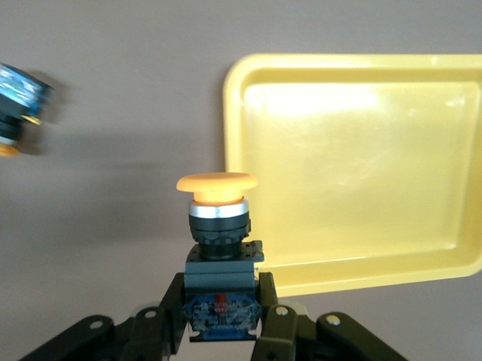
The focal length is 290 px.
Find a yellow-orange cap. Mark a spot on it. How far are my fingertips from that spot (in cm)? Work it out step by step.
Where the fingertips would meet: at (223, 287), depth ≈ 16.4 cm
Yellow-orange cap: at (220, 188), depth ≈ 13.3 cm
Ahead = object depth − fingertip depth = 13.3 − 16.4 = -3.1 cm
Right of the fingertips ≈ 0.1 cm
Down from the fingertips ≈ -5.7 cm
Total distance = √(ahead² + right² + down²) = √((-3.1)² + 0.1² + (-5.7)²) = 6.5 cm
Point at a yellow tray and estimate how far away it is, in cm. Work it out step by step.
Location: (360, 146)
Opposite edges: (352, 55), (352, 288)
Size in pixels = 288 − 55 = 233 px
True size ≈ 26.1 cm
Distance from the camera = focal length × true size / size in pixels = 290 × 26.1 / 233 = 32.5 cm
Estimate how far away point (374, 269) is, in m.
0.36
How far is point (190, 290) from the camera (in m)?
0.14
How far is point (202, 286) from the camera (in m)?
0.14
